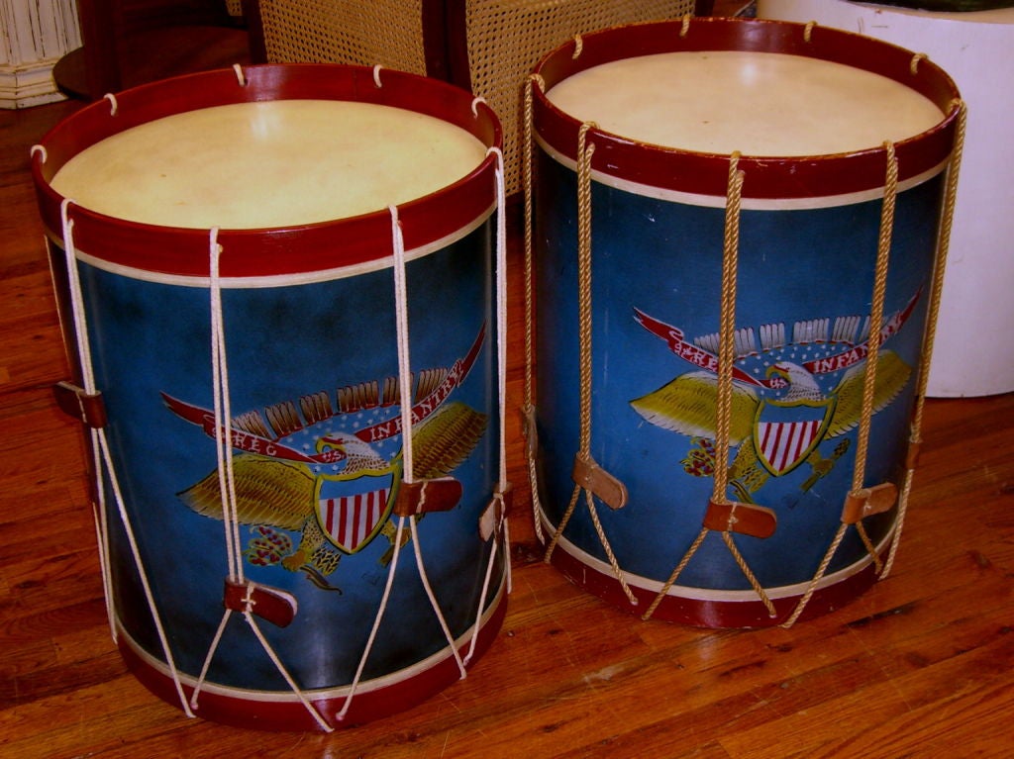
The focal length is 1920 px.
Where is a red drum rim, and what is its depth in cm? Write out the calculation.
Pixel: (291, 238)
Opposite edges: (36, 190), (494, 157)
Span in pixels = √((494 − 36)² + (190 − 157)²) = 459 px
Actual span ≈ 41.4 cm
Distance from the camera = focal length × actual span / span in pixels = 1920 × 41.4 / 459 = 173.2 cm
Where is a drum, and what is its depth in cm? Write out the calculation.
Pixel: (286, 384)
Opposite edges: (255, 70), (322, 728)
Span in pixels = √((322 − 255)² + (728 − 70)²) = 661 px
Actual span ≈ 61.7 cm
Distance from the camera = focal length × actual span / span in pixels = 1920 × 61.7 / 661 = 179.2 cm
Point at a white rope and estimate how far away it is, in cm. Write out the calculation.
Pixel: (104, 440)
Opposite edges: (59, 206), (185, 712)
Span in pixels = √((185 − 59)² + (712 − 206)²) = 521 px
Actual span ≈ 47.3 cm
Distance from the camera = focal length × actual span / span in pixels = 1920 × 47.3 / 521 = 174.3 cm
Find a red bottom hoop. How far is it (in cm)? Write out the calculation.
Pixel: (321, 701)
Opposite edges: (147, 688), (484, 651)
Span in pixels = √((484 − 147)² + (688 − 651)²) = 339 px
Actual span ≈ 33.6 cm
Distance from the camera = focal length × actual span / span in pixels = 1920 × 33.6 / 339 = 190.3 cm
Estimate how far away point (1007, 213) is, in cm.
228.1
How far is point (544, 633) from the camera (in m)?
2.023
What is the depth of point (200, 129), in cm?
190.1
